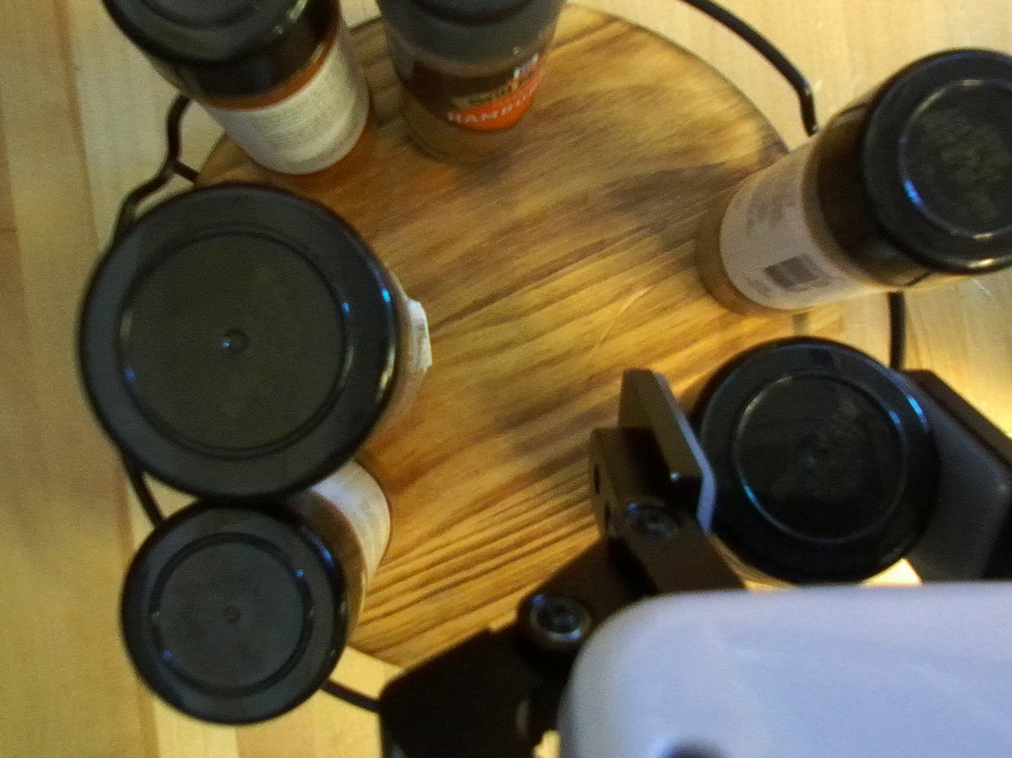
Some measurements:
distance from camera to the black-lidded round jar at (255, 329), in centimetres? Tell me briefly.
In camera coordinates, the black-lidded round jar at (255, 329) has a depth of 13.1 centimetres.

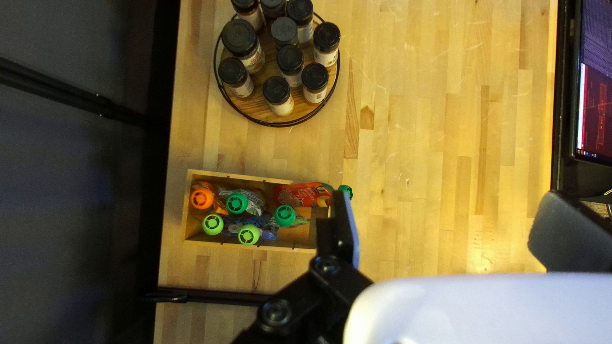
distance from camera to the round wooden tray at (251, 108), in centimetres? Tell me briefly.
In camera coordinates, the round wooden tray at (251, 108) has a depth of 65.0 centimetres.

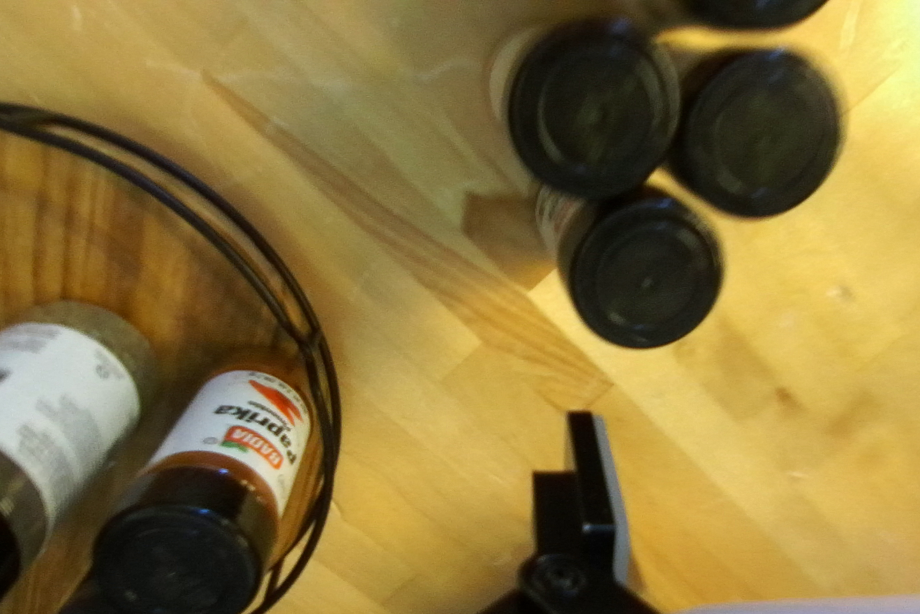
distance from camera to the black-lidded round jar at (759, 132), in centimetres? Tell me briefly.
In camera coordinates, the black-lidded round jar at (759, 132) has a depth of 19.0 centimetres.

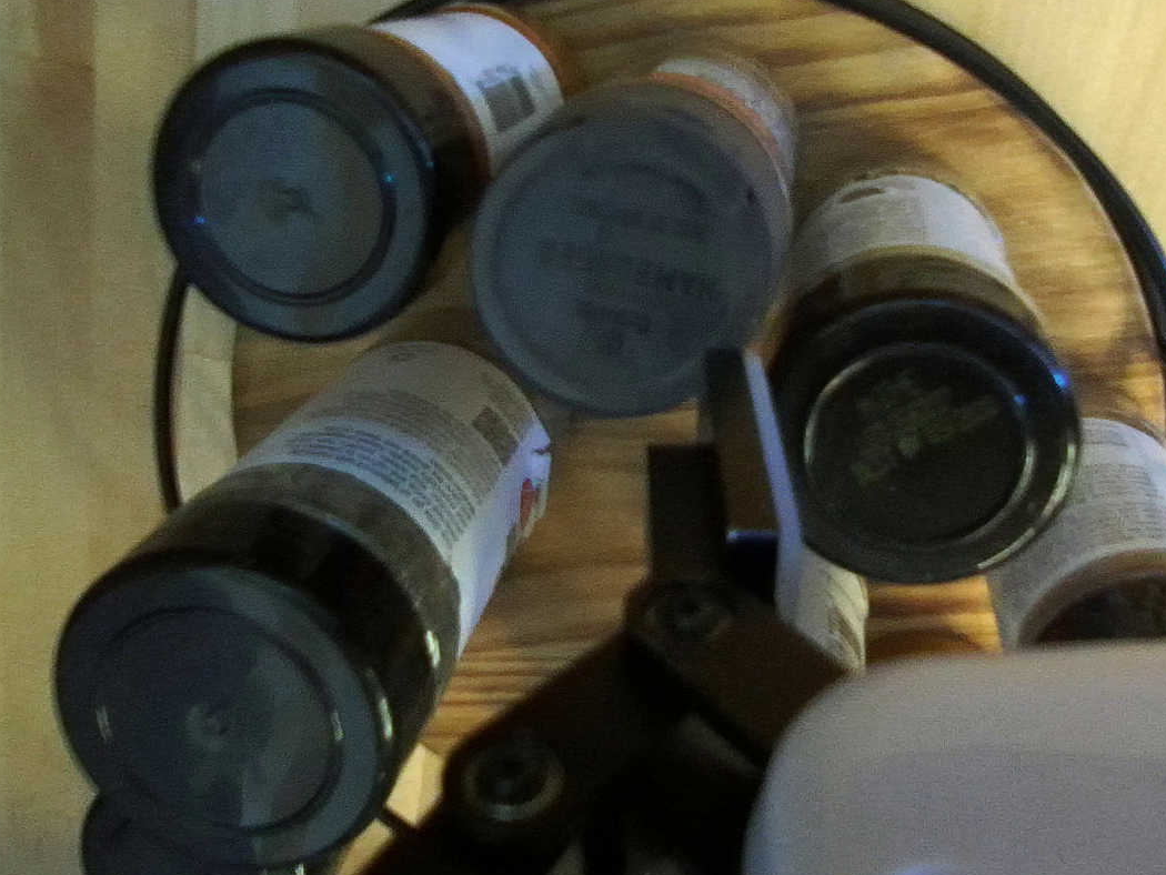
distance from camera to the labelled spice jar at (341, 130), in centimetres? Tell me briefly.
In camera coordinates, the labelled spice jar at (341, 130) has a depth of 16.0 centimetres.

